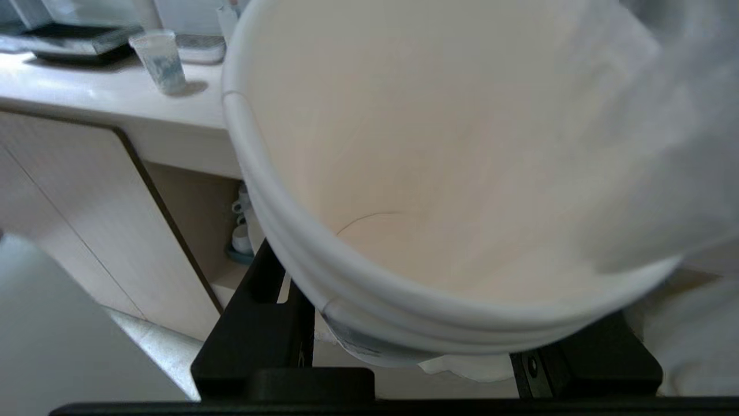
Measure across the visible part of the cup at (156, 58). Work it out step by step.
Physical size: about 11.2 cm
Endpoints: (150, 30), (164, 93)
Size in pixels = sqrt((164 - 150)^2 + (93 - 30)^2) = 65 px
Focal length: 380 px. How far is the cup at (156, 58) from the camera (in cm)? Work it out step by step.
Depth = focal length * physical size / size in pixels = 380 * 11.2 / 65 = 65.5 cm
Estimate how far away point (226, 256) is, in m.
1.03
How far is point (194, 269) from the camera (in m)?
0.93
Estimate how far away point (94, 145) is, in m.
0.72
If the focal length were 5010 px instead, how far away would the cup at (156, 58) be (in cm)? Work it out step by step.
Depth = focal length * physical size / size in pixels = 5010 * 11.2 / 65 = 863.3 cm
